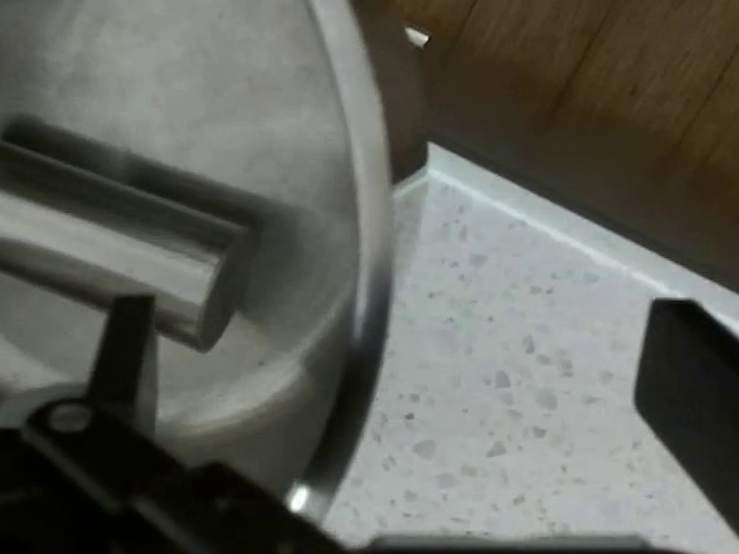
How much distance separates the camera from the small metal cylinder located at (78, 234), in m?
Close to 0.208 metres.
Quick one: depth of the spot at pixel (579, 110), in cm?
It's roughly 107.6 centimetres from the lens.
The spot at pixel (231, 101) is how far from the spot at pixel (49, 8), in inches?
They're about 2.1 inches apart.
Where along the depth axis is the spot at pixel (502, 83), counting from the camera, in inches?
It's 42.5 inches away.
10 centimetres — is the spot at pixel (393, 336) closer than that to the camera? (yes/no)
No.
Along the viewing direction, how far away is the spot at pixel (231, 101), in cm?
22.6 centimetres or so.
